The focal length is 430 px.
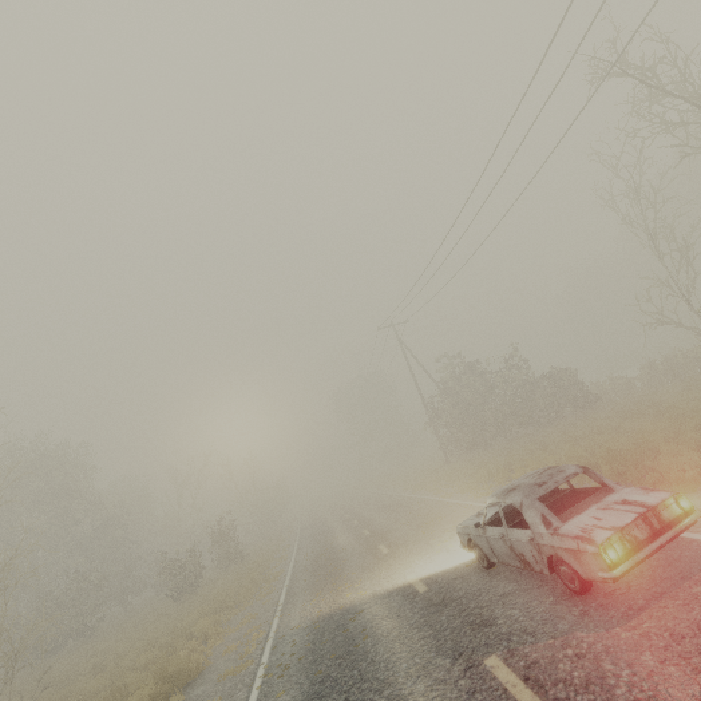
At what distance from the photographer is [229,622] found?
1552 cm

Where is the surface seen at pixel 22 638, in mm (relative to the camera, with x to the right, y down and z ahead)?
(-9193, 8111, 12683)

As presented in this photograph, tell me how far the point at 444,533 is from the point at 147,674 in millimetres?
9498

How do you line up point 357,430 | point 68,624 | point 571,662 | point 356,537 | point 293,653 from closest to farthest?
point 571,662 → point 293,653 → point 356,537 → point 68,624 → point 357,430

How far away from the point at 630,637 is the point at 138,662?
15242 millimetres

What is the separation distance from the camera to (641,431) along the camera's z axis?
13.3m

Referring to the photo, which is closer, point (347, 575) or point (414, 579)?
point (414, 579)

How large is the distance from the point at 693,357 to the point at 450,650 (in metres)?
23.2

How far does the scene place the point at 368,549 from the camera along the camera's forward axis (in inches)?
603

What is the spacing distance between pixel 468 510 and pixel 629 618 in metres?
9.86

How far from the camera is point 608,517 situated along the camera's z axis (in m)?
5.69

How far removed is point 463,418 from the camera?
30031mm

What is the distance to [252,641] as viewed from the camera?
1190cm

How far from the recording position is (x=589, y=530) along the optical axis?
18.3ft

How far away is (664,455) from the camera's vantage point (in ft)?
29.9

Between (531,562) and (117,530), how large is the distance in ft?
111

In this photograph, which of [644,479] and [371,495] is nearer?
[644,479]

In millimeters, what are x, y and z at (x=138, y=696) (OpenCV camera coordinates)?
(-4618, 7592, 9830)

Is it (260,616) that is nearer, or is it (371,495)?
(260,616)

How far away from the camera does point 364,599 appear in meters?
10.1

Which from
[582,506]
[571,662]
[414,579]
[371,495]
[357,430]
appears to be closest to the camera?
[571,662]

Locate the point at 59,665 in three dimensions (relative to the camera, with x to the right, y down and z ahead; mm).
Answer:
(-14136, 15395, 21993)
